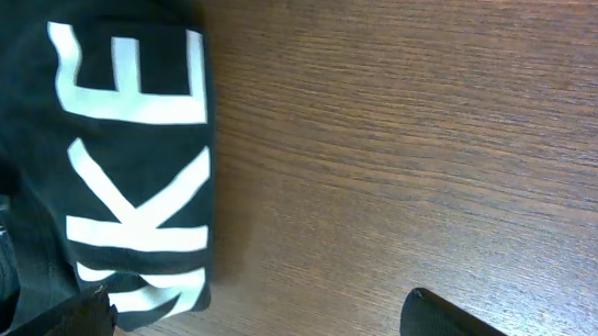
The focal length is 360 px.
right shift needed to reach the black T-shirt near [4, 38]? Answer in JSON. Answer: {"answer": false}
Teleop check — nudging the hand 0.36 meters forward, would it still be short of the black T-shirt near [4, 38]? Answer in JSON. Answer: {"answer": false}
